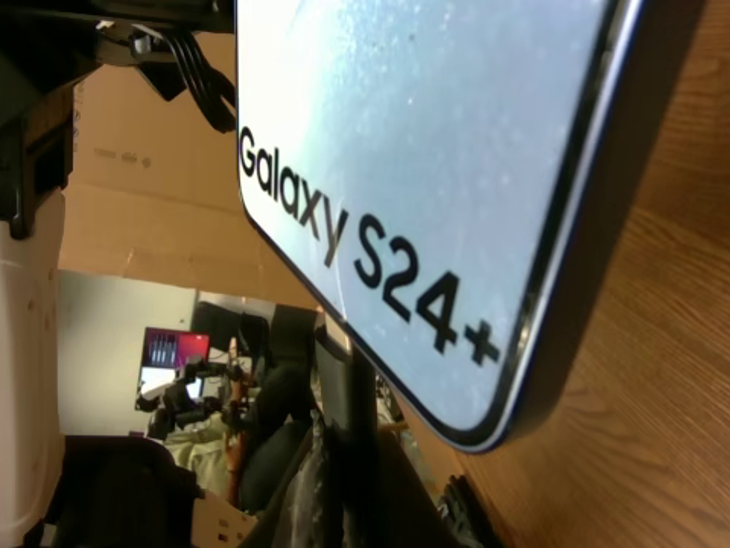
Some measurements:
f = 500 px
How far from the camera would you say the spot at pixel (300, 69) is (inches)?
2.9 in.
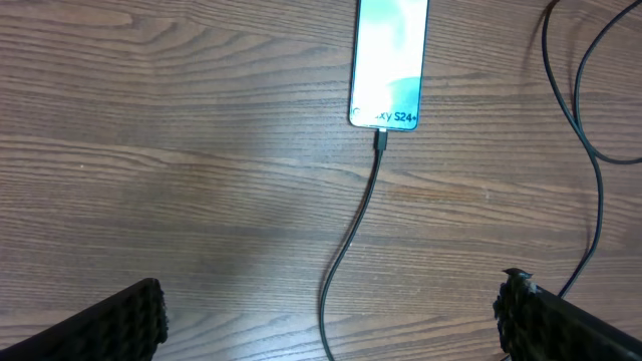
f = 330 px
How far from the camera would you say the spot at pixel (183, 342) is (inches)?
12.9 in.
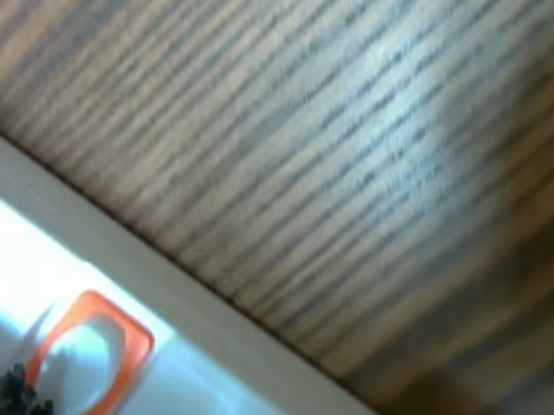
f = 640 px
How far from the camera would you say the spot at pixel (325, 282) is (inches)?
4.5 in.
